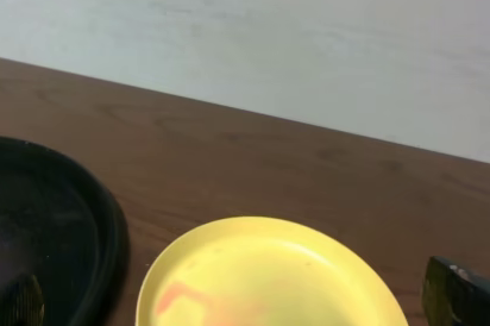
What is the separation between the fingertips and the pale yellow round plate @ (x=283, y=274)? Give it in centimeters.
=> Approximately 24 cm.
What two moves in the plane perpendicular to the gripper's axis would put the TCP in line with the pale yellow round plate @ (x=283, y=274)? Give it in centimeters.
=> 5 cm to the right, then 15 cm down.
